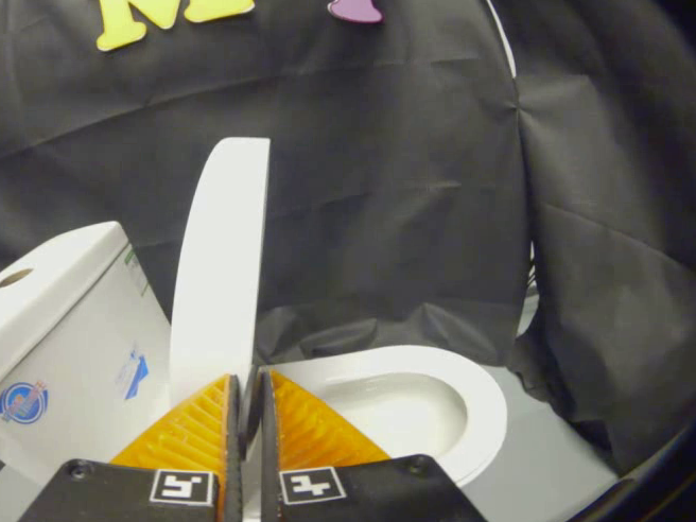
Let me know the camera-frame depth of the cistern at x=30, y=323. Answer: 18.0 cm.
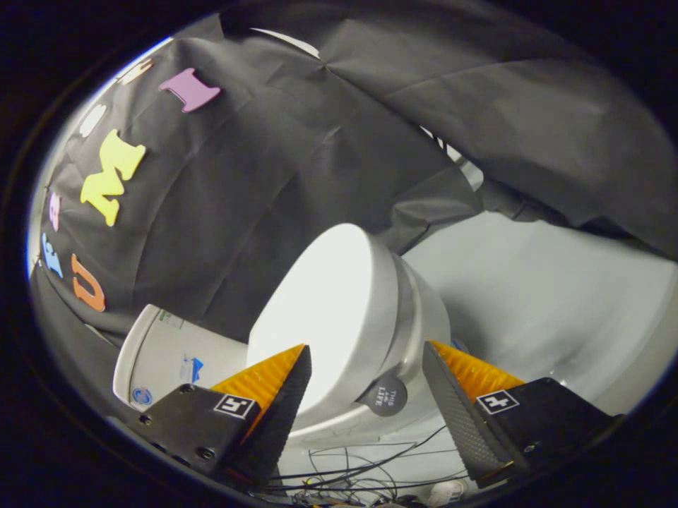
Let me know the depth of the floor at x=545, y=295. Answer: 39.6 cm.
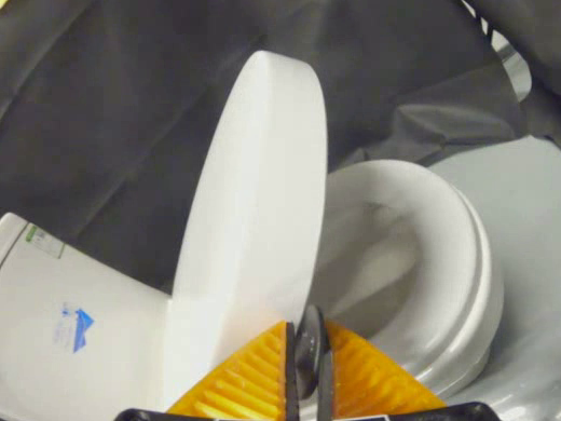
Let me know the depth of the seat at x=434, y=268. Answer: 29.9 cm.
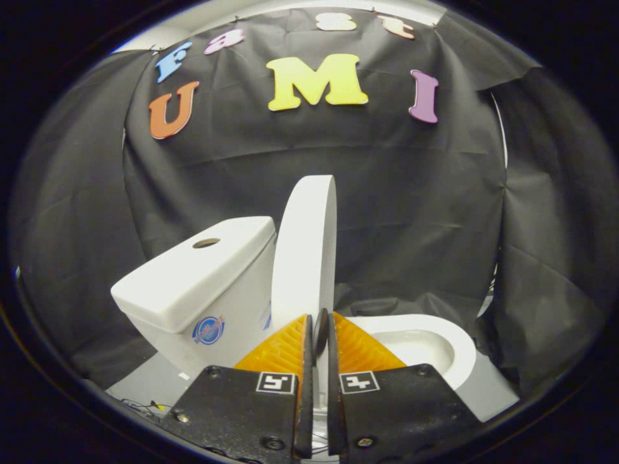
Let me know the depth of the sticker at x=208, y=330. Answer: 19.3 cm.
